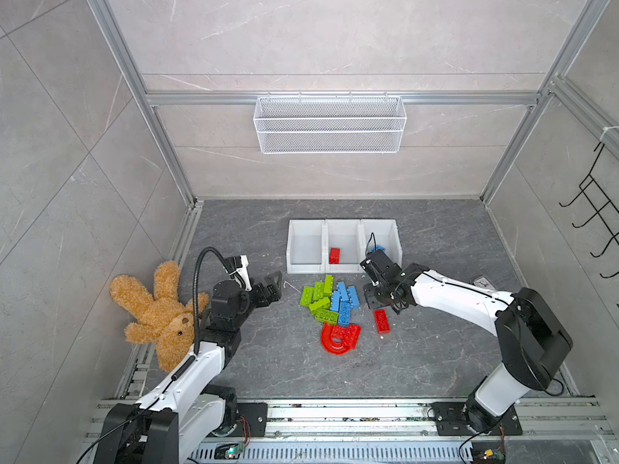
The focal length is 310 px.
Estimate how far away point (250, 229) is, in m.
1.140
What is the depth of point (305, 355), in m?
0.853
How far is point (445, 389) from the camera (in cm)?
79.8
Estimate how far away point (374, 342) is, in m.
0.875
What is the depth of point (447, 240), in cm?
111.1
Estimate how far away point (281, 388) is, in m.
0.799
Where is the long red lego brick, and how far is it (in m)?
(381, 320), 0.902 m
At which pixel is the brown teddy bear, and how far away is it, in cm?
(165, 322), 82.5 cm
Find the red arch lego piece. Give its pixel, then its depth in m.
(329, 344), 0.863 m
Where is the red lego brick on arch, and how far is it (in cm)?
(350, 334), 86.1 cm
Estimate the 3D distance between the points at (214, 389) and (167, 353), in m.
0.182
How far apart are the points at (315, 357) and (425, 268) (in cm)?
41.2
